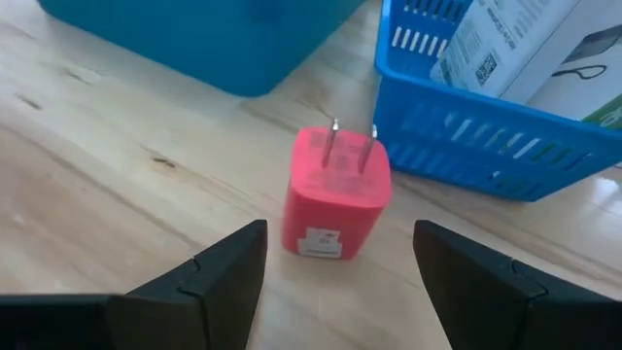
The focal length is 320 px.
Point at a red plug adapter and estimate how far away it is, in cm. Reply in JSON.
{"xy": [334, 192], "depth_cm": 10.0}
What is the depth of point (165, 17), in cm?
15.9
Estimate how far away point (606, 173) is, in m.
0.195
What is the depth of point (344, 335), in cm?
10.9
